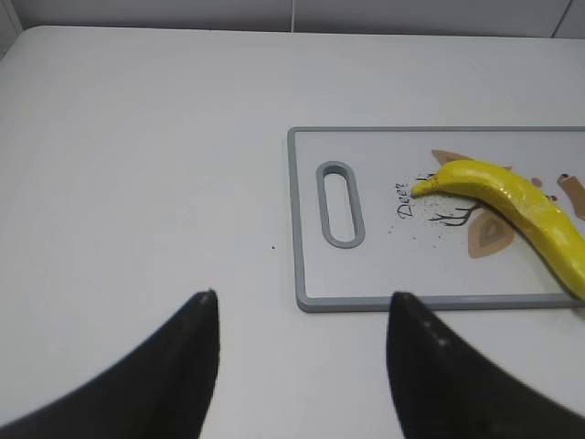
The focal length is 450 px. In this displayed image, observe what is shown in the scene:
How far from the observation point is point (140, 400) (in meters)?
0.071

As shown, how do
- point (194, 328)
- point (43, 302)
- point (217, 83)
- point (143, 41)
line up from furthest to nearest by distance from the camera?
point (143, 41), point (217, 83), point (43, 302), point (194, 328)

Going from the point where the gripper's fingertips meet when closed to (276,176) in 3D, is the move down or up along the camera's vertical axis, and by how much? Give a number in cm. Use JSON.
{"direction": "up", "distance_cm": 6.5}

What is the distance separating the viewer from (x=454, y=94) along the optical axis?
570 millimetres

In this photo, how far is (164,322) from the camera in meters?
0.362

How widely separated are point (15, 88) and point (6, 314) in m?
0.325

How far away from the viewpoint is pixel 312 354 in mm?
349

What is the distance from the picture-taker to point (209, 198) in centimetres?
44.9

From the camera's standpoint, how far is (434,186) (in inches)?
17.50

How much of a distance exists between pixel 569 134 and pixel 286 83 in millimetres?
340

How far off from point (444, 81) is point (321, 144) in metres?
0.208

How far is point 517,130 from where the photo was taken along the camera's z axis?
52.2cm

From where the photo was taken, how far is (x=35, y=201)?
0.441m

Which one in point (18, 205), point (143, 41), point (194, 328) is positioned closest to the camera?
point (194, 328)

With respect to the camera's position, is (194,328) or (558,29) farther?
(558,29)

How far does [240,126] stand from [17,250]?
25.5 centimetres

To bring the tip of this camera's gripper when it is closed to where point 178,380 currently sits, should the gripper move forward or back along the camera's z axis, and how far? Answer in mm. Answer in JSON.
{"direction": "back", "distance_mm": 34}

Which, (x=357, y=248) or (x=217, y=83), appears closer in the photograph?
(x=357, y=248)

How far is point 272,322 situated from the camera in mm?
365

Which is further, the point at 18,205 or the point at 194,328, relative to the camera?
the point at 18,205

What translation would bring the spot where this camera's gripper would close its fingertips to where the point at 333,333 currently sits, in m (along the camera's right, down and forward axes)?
(0.028, 0.070, 0.241)

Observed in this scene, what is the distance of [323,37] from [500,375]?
0.637 meters

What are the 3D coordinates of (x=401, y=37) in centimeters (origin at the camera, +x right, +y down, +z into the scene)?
(15.5, -24.5, 65.7)

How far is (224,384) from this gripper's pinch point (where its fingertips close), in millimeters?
241

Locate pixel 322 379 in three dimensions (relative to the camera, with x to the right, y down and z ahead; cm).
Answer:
(2.0, 12.9, 33.7)

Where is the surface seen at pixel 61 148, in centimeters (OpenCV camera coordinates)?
(-25.3, -6.3, 49.0)

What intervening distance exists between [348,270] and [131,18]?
51.0 cm
